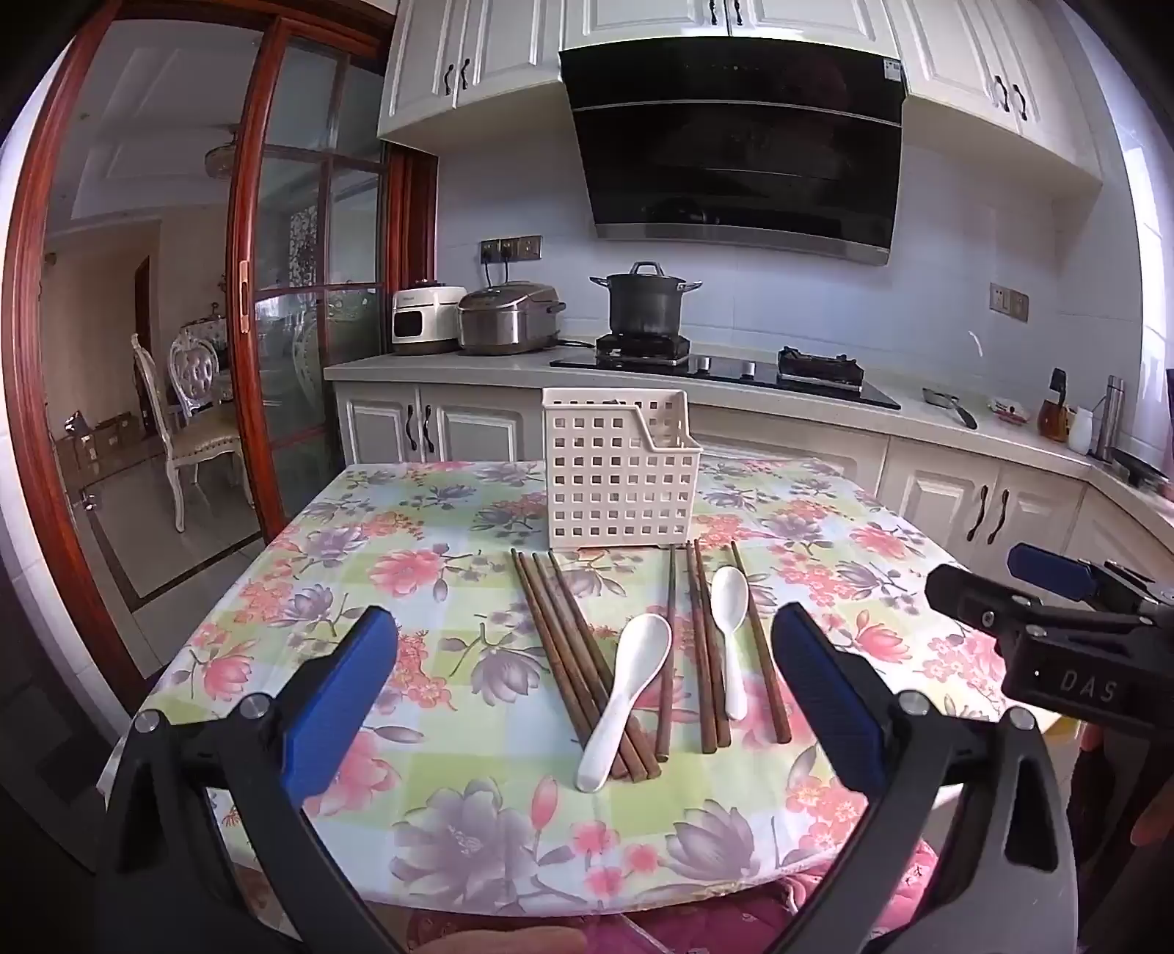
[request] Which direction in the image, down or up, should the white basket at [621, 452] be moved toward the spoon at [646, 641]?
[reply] down
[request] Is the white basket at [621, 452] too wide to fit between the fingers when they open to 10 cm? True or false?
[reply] True.
